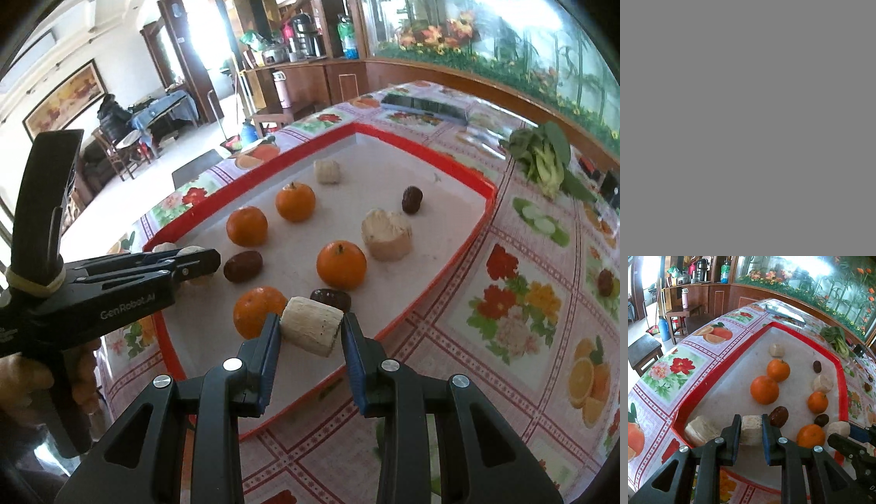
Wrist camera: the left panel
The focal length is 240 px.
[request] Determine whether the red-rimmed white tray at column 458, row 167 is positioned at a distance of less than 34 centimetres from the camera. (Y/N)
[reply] Y
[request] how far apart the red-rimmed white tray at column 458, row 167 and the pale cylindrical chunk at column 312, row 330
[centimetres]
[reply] 20.7 centimetres
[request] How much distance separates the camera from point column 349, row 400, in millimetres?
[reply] 123 millimetres
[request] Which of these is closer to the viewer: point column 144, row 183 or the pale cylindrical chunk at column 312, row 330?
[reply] The pale cylindrical chunk at column 312, row 330
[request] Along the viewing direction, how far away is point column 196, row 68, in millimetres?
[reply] 2269 millimetres
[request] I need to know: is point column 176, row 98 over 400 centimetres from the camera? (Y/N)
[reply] N
